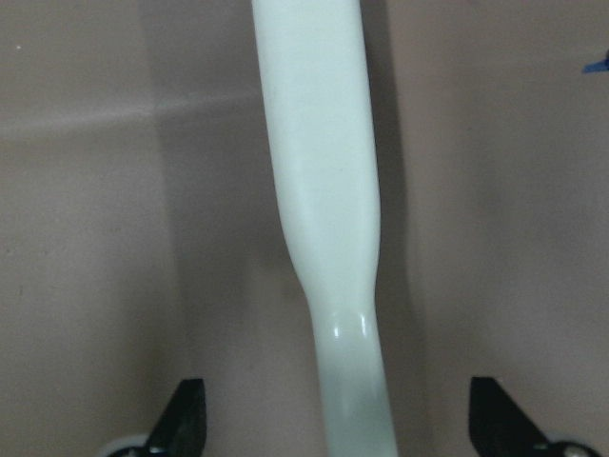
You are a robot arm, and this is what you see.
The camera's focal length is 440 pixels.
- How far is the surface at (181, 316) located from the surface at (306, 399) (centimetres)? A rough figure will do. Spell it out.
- Eight centimetres.
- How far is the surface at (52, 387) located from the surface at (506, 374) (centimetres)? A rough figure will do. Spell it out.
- Twenty-three centimetres.
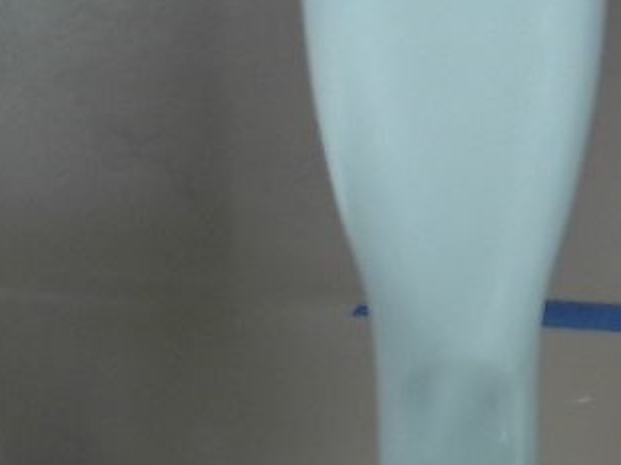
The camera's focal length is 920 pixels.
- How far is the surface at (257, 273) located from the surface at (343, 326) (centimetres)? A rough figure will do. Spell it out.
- Three centimetres.
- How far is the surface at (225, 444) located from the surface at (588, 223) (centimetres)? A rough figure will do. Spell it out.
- Fifteen centimetres.
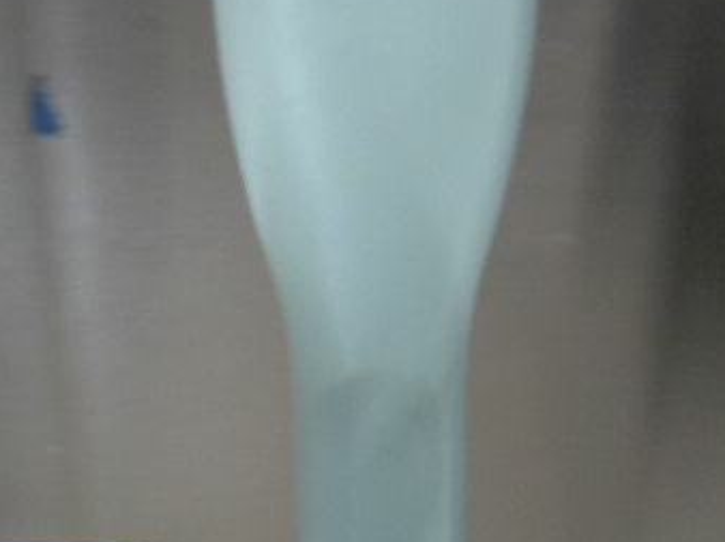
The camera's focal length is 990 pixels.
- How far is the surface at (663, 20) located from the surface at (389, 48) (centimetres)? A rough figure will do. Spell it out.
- Thirteen centimetres.
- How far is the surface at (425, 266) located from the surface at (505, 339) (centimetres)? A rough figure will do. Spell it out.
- Fifteen centimetres.
